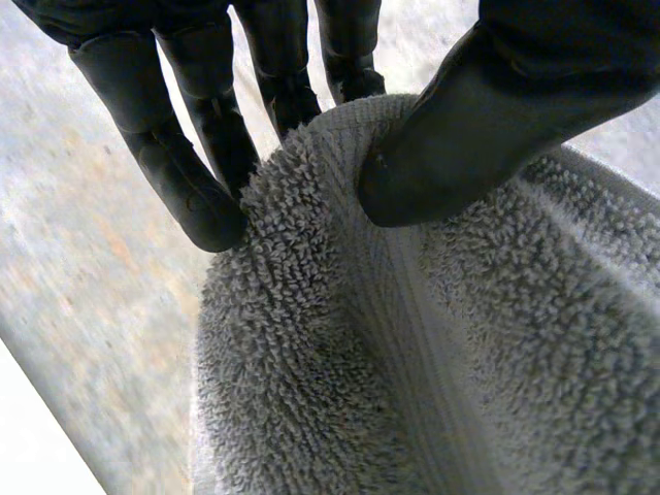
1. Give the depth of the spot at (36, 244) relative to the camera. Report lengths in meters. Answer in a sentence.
Seen from the camera, the spot at (36, 244) lies at a depth of 0.656 meters.
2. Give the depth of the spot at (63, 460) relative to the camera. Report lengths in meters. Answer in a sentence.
Seen from the camera, the spot at (63, 460) lies at a depth of 0.613 meters.
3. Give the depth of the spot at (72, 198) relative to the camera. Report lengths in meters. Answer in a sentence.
Seen from the camera, the spot at (72, 198) lies at a depth of 0.670 meters.
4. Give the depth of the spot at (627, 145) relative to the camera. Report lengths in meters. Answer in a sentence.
Seen from the camera, the spot at (627, 145) lies at a depth of 0.816 meters.
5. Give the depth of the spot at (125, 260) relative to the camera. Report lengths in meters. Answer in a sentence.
Seen from the camera, the spot at (125, 260) lies at a depth of 0.670 meters.
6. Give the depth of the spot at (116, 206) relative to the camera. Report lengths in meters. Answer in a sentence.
Seen from the camera, the spot at (116, 206) lies at a depth of 0.677 meters.
